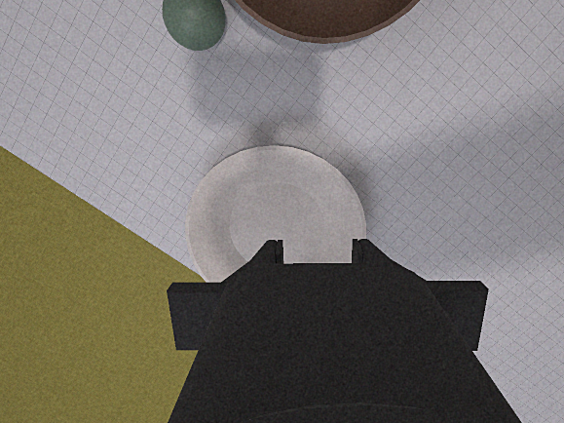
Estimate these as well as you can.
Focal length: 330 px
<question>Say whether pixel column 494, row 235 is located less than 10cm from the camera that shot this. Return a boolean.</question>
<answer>False</answer>
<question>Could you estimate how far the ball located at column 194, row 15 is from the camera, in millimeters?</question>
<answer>207</answer>
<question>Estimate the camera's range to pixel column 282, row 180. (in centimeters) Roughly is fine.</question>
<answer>27</answer>
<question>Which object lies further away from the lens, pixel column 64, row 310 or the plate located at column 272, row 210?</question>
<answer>pixel column 64, row 310</answer>
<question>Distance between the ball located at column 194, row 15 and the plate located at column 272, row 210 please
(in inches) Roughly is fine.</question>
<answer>6</answer>
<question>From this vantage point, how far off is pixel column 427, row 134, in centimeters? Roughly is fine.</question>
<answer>26</answer>
